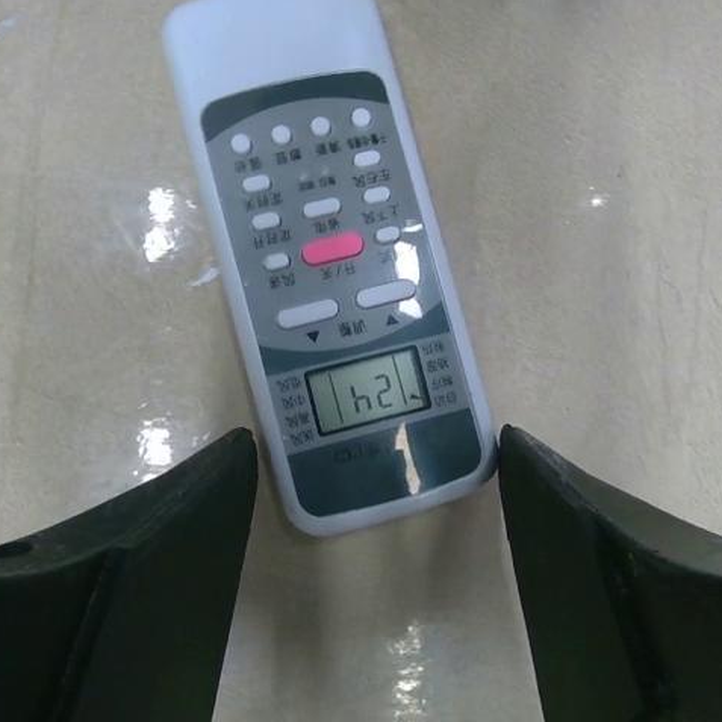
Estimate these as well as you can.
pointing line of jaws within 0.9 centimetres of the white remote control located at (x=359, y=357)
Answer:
No
